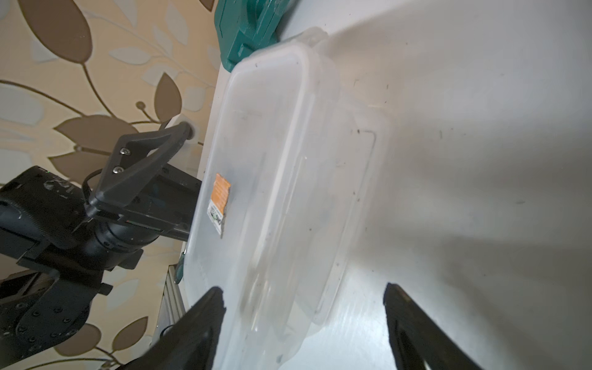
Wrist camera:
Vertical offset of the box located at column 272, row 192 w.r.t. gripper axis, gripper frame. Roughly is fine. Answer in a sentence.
Seen from the wrist camera, the box sits off the gripper axis vertically, at 0.04 m up.
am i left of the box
nope
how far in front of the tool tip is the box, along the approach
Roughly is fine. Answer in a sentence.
The approach-axis offset between the TCP and the box is 0.02 m.
